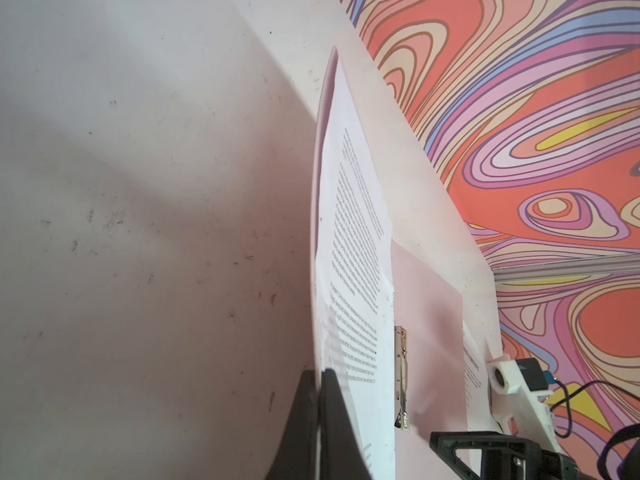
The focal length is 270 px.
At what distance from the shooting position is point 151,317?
0.456ft

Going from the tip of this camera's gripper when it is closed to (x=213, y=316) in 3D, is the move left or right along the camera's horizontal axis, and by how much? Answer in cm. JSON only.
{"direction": "left", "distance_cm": 6.2}

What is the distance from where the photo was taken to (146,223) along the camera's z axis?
14.5 centimetres

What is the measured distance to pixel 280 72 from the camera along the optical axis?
9.99 inches

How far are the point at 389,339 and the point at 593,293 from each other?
813 millimetres

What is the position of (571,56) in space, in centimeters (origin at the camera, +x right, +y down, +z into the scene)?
(39.0, -26.7, 42.5)

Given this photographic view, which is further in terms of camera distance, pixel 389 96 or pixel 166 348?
pixel 389 96

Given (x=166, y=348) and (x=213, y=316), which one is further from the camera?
(x=213, y=316)

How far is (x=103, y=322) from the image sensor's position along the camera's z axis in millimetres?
124

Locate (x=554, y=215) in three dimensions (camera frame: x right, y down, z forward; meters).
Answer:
(0.579, -0.056, 0.682)

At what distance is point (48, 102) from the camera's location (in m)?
0.122

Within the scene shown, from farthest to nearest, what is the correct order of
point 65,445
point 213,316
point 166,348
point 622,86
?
point 622,86, point 213,316, point 166,348, point 65,445

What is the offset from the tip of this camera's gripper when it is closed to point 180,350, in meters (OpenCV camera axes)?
(-0.074, 0.007, 0.052)

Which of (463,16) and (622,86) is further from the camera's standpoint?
(622,86)

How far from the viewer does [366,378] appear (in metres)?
0.187

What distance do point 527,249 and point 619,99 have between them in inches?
17.07

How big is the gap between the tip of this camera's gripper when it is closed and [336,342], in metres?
0.033

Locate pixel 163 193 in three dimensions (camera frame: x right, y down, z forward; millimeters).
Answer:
(-92, -26, 154)

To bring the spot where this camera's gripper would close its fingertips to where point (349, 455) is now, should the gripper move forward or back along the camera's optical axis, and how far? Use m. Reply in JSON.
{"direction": "back", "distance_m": 0.033}

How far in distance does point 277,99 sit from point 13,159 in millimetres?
184

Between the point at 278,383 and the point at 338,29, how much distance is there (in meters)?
0.407

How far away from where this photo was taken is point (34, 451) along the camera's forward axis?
4.00 inches

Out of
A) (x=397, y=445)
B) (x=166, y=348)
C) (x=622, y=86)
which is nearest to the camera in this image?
(x=166, y=348)

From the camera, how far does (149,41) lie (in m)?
0.163

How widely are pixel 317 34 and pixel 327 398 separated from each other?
36.3 centimetres

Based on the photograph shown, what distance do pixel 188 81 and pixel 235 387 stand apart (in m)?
0.190

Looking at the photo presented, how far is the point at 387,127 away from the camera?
42.8 centimetres
